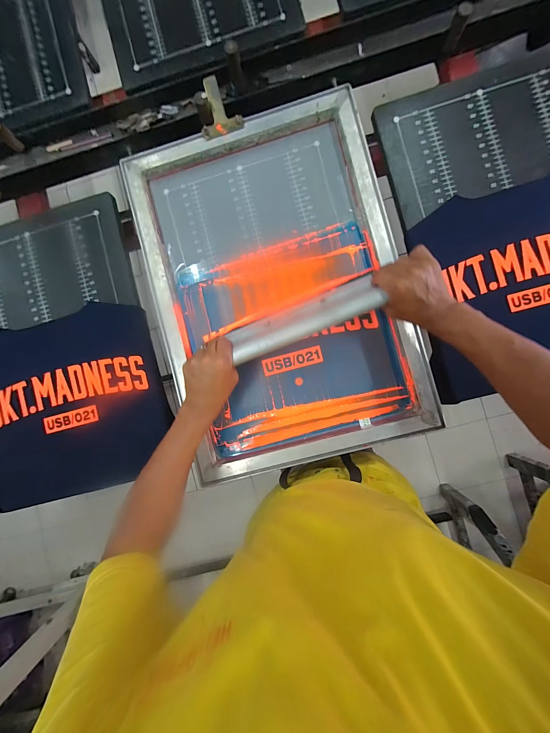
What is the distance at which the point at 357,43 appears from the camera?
19.29 inches

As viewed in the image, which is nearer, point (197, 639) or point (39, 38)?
point (197, 639)

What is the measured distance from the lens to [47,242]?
54.4cm

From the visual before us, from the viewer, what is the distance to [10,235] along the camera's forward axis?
55.2cm

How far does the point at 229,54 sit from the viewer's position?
1.522 feet

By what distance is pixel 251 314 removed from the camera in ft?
1.693

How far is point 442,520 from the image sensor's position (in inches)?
44.39

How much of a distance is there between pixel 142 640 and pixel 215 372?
0.288 m

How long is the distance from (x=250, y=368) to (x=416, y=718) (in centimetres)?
43.7

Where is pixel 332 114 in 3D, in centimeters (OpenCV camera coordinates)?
(10.9, -47.8, 48.7)

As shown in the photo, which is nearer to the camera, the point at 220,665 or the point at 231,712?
the point at 231,712

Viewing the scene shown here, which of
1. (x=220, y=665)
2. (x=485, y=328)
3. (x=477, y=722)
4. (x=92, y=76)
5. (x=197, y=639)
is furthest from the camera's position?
(x=92, y=76)

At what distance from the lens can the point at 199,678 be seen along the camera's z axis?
0.573ft

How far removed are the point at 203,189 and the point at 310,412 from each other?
49.9cm

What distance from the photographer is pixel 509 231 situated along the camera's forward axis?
0.463 metres

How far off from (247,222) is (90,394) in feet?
1.560

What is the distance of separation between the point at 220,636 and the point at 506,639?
0.187m

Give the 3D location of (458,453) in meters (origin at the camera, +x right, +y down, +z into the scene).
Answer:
(0.851, 0.402, 1.188)

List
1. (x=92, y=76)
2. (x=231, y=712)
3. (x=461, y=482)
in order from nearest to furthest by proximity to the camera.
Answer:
1. (x=231, y=712)
2. (x=461, y=482)
3. (x=92, y=76)

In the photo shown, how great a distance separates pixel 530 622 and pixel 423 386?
0.345m

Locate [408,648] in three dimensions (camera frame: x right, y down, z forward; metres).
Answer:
(0.081, 0.172, 0.156)

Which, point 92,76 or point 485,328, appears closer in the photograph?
point 485,328

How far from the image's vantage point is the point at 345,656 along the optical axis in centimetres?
15.9
